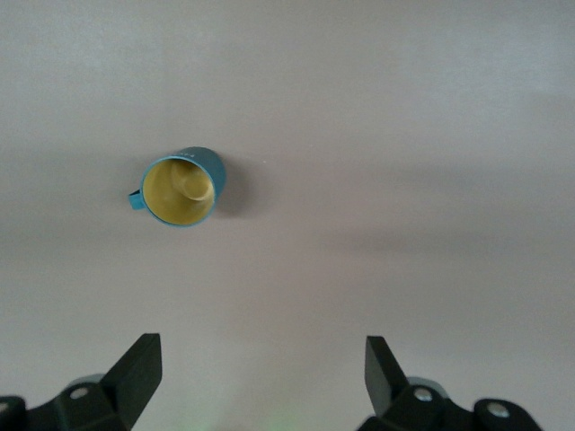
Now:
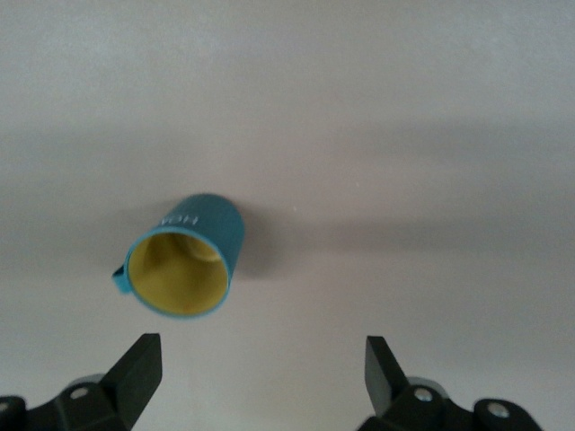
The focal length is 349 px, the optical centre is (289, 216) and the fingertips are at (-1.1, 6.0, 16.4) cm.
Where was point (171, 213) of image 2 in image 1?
[174, 153]
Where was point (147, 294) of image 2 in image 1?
[155, 209]
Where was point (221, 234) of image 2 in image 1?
[211, 168]
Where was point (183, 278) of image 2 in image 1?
[178, 204]
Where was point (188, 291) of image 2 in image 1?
[181, 212]
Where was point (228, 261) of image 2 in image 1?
[216, 187]
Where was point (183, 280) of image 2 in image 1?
[178, 205]
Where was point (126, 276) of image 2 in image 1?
[141, 193]
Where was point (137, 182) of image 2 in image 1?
[146, 135]
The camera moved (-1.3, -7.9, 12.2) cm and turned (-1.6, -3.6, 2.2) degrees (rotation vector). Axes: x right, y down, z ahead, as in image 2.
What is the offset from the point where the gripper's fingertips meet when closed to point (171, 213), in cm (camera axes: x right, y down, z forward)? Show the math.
Same point in image 1: (174, 153)
Lens distortion: small
With the camera's turn undone = (174, 153) rotated by (1.6, 3.6, -2.2) degrees = (195, 148)
Parallax in y = 148 - 213 = -65 px
Pixels from centre = 148 - 216 = -68 px
Depth = (focal length * move down - pixels from centre * move ahead) / parallax = (349 * (-7.9) - (-68) * 12.2) / (-65) = (-2757.1 - (-829.6)) / (-65) = -1927.5 / (-65) = 29.7 cm
Right of the camera = (x - centre x) * depth / focal length = (171 - 289) * 29.7 / 349 = -10.0 cm
Down from the camera = (y - centre y) * depth / focal length = (213 - 216) * 29.7 / 349 = -0.3 cm
From the fingertips = (right, down, depth) - fingertips = (-10.0, -0.3, 29.7) - (-1.1, 6.0, 16.4) = (-8.9, -6.3, 13.3) cm
If I closed now, would that point be between the fingertips? no
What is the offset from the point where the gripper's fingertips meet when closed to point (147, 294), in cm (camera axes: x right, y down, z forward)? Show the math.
Same point in image 1: (155, 209)
Lens distortion: small
With the camera's turn undone = (155, 209) rotated by (1.6, 3.6, -2.2) degrees = (179, 204)
Parallax in y = 204 - 294 = -90 px
Pixels from centre = 204 - 216 = -12 px
Depth = (focal length * move down - pixels from centre * move ahead) / parallax = (349 * (-7.9) - (-12) * 12.2) / (-90) = (-2757.1 - (-146.4)) / (-90) = -2610.7 / (-90) = 29.0 cm
Right of the camera = (x - centre x) * depth / focal length = (147 - 289) * 29.0 / 349 = -11.8 cm
Down from the camera = (y - centre y) * depth / focal length = (294 - 216) * 29.0 / 349 = 6.5 cm
From the fingertips = (right, down, depth) - fingertips = (-11.8, 6.5, 29.0) - (-1.1, 6.0, 16.4) = (-10.7, 0.5, 12.6) cm
If I closed now, would that point be between the fingertips? no
